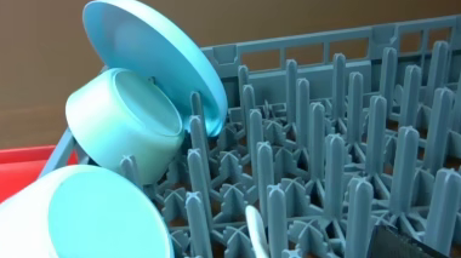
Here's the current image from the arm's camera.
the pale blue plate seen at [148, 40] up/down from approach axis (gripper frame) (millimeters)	down by 29
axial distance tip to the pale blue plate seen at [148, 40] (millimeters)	279
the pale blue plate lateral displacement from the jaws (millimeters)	left by 31
